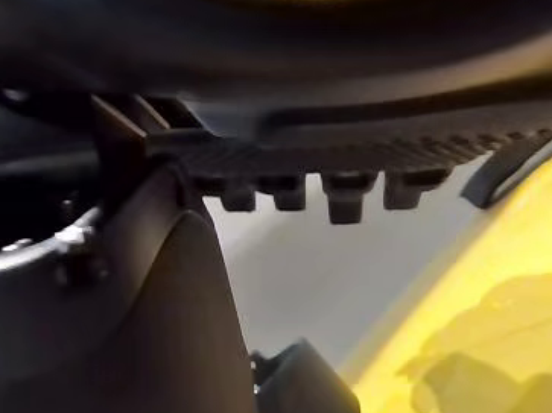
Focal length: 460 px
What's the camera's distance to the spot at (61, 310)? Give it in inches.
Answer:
1.9 in.
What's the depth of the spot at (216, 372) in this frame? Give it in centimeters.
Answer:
6.6 cm.
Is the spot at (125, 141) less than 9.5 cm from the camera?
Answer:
Yes.
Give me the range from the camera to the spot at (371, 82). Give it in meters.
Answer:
0.052 m.
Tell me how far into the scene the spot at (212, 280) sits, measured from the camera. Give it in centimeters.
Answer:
6.9 cm.
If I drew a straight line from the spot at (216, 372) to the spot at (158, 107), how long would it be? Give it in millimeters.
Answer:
39 mm.
